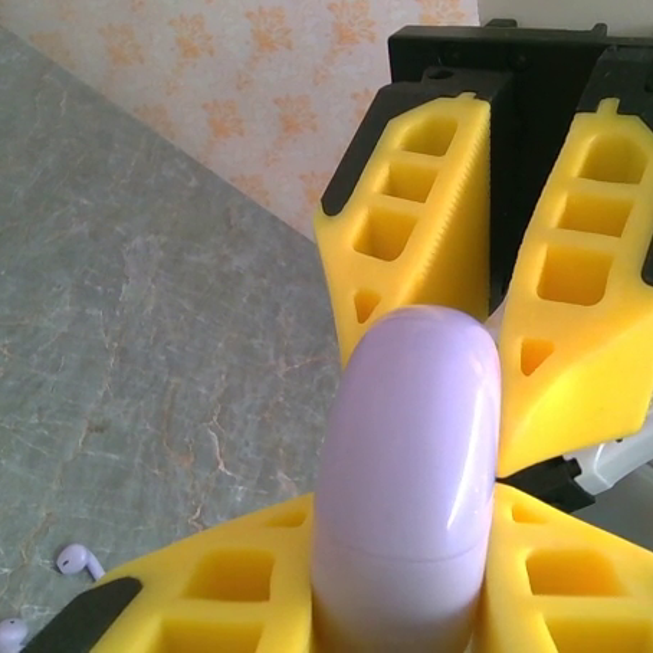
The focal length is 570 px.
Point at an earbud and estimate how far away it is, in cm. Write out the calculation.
Pixel: (75, 558)
Edge pixels: (58, 556), (99, 564)
Span in the image = sqrt((99 - 58)^2 + (564 - 556)^2) = 42 px
Actual span ≈ 2.3 cm
Distance from the camera = focal length * actual span / span in the image = 570 * 2.3 / 42 = 31.2 cm
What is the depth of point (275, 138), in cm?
68.9
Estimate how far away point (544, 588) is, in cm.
6.9
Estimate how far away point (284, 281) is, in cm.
61.4
